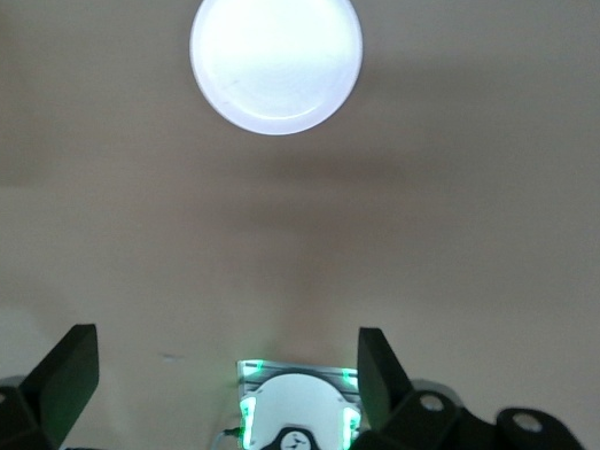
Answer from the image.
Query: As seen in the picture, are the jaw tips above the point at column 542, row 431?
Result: Yes.
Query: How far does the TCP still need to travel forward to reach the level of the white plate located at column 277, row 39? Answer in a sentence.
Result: The axial distance from the jaws to the white plate located at column 277, row 39 is 342 millimeters.
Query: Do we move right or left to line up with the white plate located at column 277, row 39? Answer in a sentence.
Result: The lateral correction needed for the white plate located at column 277, row 39 is to the right.
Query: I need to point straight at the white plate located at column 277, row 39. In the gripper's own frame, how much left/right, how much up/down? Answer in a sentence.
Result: The gripper should go 32 millimeters to the right and 170 millimeters up.
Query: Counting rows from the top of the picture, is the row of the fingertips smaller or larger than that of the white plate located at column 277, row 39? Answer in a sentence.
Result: The row number is larger for the fingertips.
